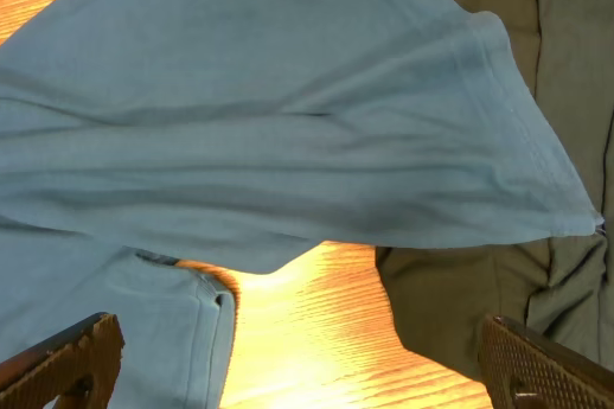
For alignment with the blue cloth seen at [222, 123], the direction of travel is left.
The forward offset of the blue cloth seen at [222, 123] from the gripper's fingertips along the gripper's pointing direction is 0.281 meters.
